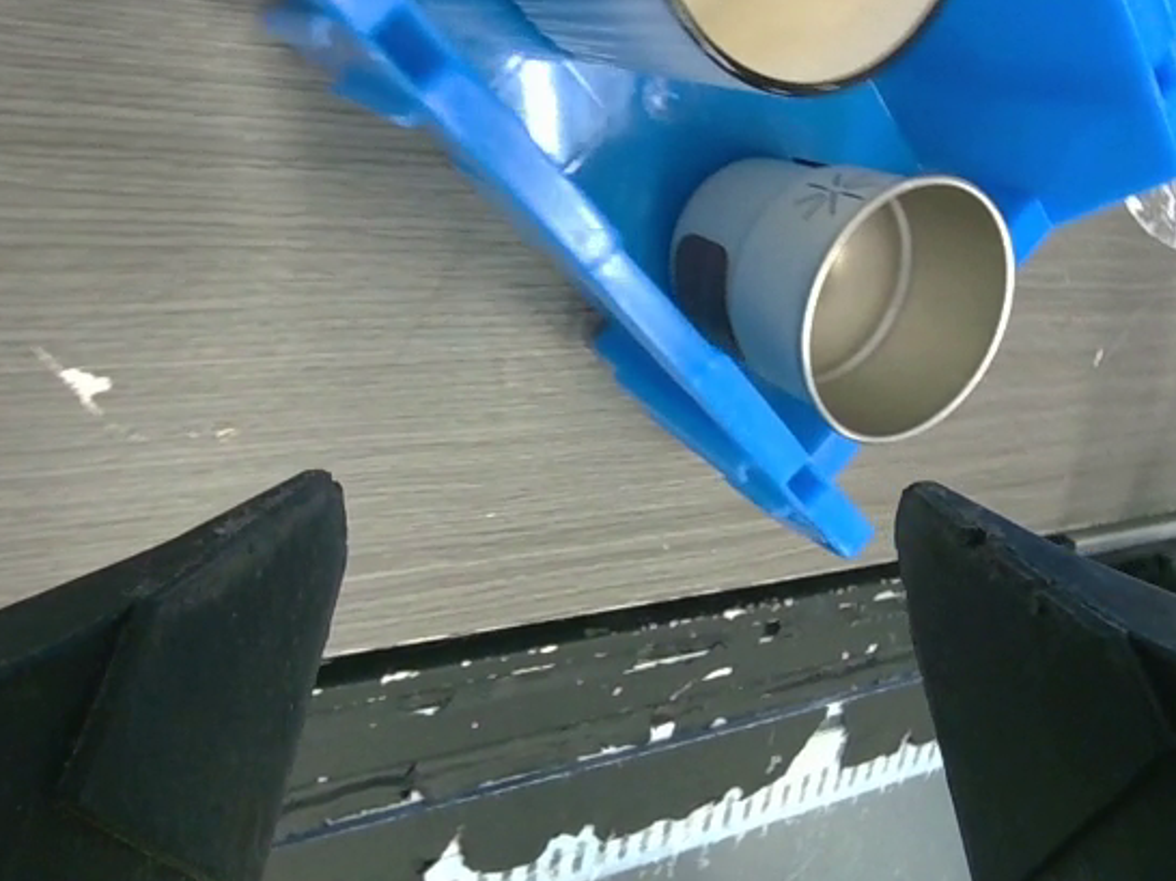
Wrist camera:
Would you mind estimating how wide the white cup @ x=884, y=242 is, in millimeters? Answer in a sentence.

I'd estimate 101 mm.

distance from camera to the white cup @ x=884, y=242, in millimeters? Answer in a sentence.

The white cup @ x=884, y=242 sits about 284 mm away.

